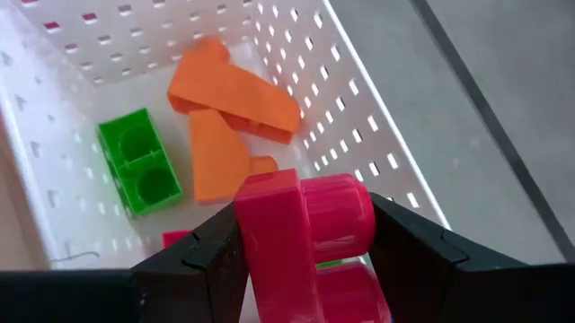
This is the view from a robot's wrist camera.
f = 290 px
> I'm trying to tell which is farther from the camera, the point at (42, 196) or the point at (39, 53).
I think the point at (39, 53).
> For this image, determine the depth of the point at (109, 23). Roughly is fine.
Maybe 18 centimeters.
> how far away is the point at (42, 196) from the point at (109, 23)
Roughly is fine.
Around 13 centimeters.
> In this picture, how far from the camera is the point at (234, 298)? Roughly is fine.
Estimated at 8 centimeters.
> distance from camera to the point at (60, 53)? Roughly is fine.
About 18 centimeters.
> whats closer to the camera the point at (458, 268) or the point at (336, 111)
Pretty sure it's the point at (458, 268).
